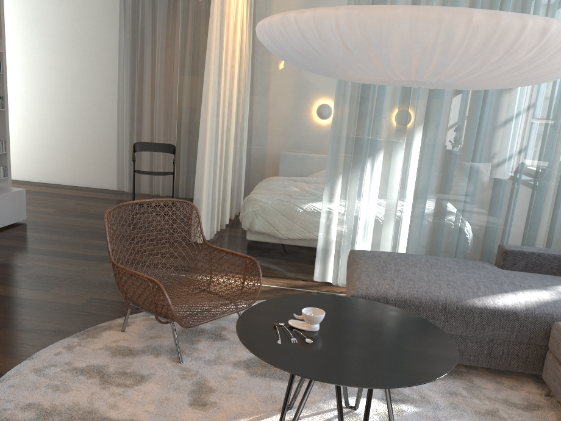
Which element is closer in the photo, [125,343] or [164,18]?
[125,343]

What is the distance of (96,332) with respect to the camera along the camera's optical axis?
2.95 meters

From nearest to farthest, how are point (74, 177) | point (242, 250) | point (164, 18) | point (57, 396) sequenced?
point (57, 396) < point (242, 250) < point (164, 18) < point (74, 177)

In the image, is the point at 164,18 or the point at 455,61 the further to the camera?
the point at 164,18

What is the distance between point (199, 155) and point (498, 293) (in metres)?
2.19

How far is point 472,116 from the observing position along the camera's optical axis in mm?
3612

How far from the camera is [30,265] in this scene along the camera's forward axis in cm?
400

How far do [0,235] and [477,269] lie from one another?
157 inches

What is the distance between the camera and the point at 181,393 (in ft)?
7.85

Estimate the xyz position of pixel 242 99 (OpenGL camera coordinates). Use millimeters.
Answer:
(-260, 762, -3780)

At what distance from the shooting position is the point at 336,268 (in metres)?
3.91

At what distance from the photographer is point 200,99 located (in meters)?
3.82

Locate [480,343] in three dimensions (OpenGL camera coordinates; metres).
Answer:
(1.01, -0.67, -2.69)

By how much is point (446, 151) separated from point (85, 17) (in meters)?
5.46

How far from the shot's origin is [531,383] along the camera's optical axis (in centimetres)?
278

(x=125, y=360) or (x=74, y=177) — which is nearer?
(x=125, y=360)

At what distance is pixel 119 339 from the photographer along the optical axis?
9.44 ft

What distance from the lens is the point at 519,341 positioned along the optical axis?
8.80 feet

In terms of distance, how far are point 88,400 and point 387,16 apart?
193 cm

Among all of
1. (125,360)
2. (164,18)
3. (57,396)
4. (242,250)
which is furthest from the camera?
(164,18)

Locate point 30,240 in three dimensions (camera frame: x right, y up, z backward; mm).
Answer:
(-2197, -260, -4684)

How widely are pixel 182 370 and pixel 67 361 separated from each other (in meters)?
0.57

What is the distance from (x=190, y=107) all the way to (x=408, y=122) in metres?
1.51
